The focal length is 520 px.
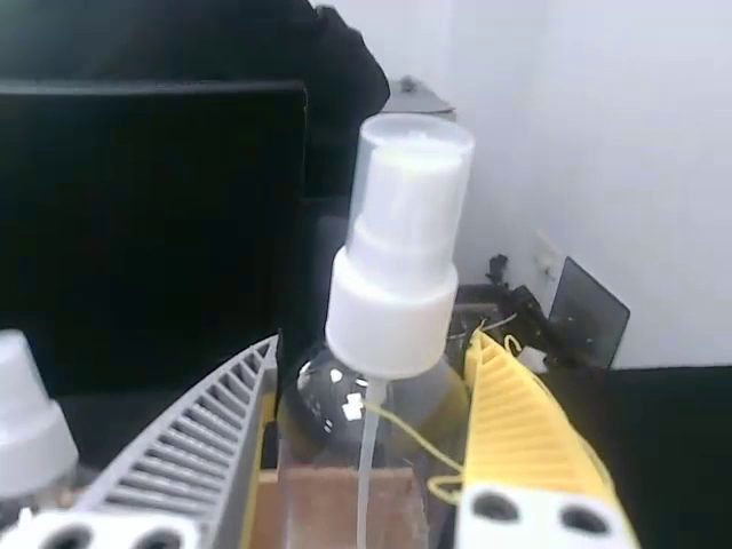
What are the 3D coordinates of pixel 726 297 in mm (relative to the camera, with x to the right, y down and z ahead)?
(594, 49, 828)

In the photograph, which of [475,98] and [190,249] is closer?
[190,249]

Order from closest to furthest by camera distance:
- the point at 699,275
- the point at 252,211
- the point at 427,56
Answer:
the point at 252,211 → the point at 699,275 → the point at 427,56

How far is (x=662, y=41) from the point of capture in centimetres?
90.4

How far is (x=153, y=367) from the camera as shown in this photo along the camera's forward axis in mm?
500

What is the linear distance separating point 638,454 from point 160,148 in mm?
403

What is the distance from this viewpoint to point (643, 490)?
288 millimetres

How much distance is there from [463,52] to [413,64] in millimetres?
141

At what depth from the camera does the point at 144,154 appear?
42.3 cm

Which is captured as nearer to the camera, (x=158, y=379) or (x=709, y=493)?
(x=709, y=493)

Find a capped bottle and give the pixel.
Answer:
(395, 286)

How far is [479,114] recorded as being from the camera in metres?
1.458

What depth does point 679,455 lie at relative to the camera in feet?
1.026

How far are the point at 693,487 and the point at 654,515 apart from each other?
3.7 centimetres

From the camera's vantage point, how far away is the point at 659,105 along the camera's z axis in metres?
0.930

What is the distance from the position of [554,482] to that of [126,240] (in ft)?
1.421

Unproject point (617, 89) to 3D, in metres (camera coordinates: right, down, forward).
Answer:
(0.522, -0.351, 1.034)

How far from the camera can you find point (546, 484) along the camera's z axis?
8.2cm
